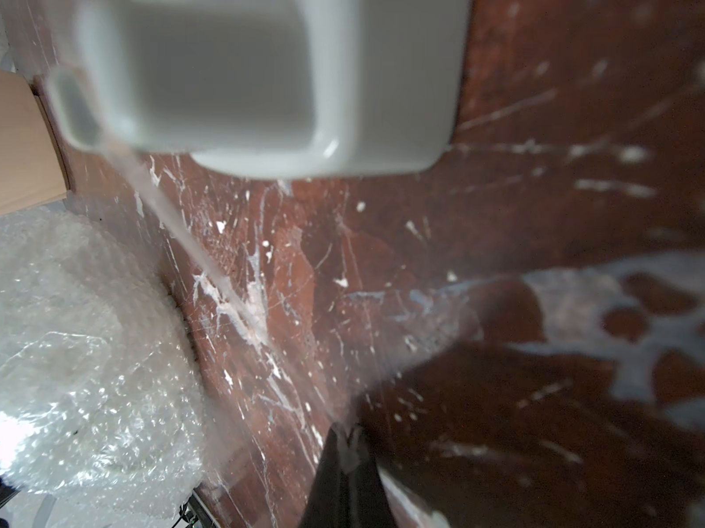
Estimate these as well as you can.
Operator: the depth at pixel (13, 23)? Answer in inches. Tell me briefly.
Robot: The distance between the lens and pixel (13, 23) is 13.4 in.
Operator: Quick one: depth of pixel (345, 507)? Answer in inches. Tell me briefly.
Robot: In camera coordinates, pixel (345, 507) has a depth of 2.6 in.
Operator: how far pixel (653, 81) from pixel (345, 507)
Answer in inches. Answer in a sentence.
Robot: The real-world distance between pixel (653, 81) and pixel (345, 507) is approximately 3.4 in.
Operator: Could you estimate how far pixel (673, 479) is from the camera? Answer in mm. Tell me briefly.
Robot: Looking through the camera, pixel (673, 479) is about 44 mm away.
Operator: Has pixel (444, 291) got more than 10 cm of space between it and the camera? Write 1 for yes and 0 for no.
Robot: 0
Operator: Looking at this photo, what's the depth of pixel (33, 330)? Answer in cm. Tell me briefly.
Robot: In camera coordinates, pixel (33, 330) has a depth of 13.7 cm.
